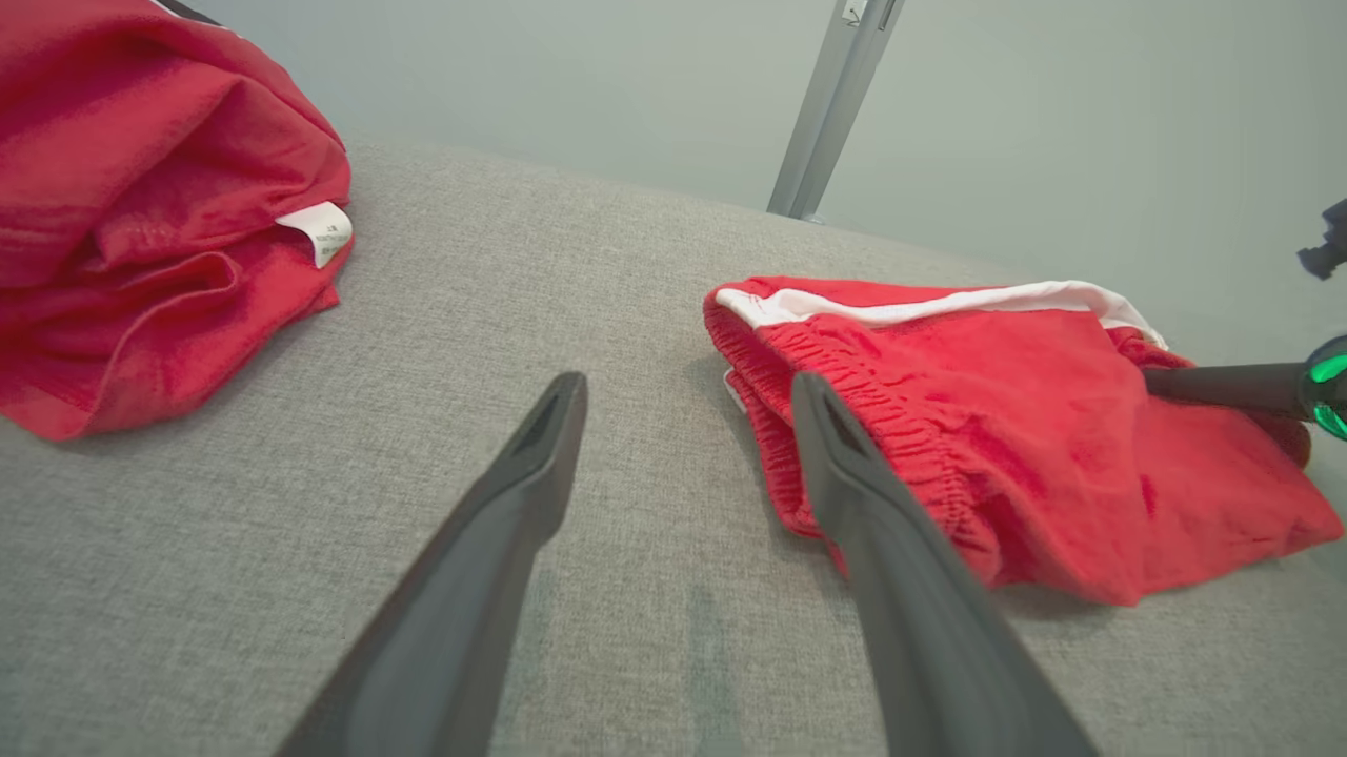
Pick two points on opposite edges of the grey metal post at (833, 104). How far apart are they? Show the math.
Actual size ≈ 6.9 cm
Endpoints: (805, 93), (857, 114)
Size in the image = √((857 − 805)² + (114 − 93)²) = 56 px
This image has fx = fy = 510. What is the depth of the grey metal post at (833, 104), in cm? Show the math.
Distance from the camera = focal length × actual size / size in the image = 510 × 6.9 / 56 = 62.8 cm
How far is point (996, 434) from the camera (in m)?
0.16
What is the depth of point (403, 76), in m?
0.59
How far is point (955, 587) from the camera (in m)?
0.06
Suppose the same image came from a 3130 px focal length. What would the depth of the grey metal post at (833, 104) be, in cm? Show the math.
Distance from the camera = focal length × actual size / size in the image = 3130 × 6.9 / 56 = 385.7 cm
